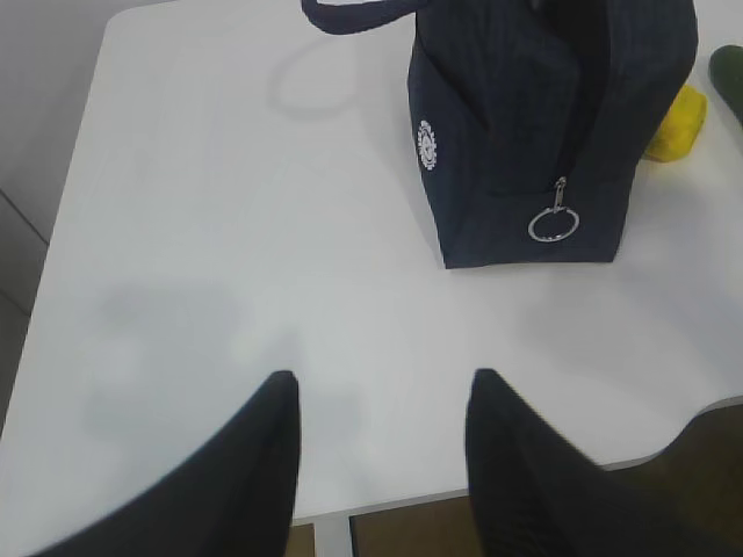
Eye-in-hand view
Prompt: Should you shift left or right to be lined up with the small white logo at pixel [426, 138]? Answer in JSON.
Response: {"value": "right"}

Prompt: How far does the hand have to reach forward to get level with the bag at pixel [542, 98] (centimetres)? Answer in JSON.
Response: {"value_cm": 20.7}

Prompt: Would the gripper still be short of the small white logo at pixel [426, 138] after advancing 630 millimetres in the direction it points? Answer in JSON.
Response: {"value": false}

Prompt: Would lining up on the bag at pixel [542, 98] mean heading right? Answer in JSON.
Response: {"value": true}

